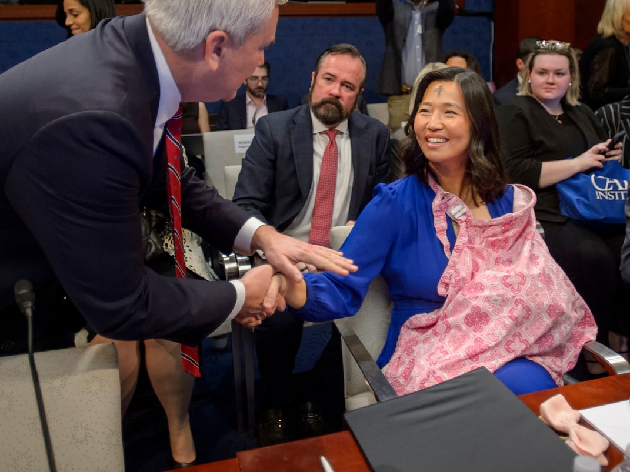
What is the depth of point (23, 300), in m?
0.951
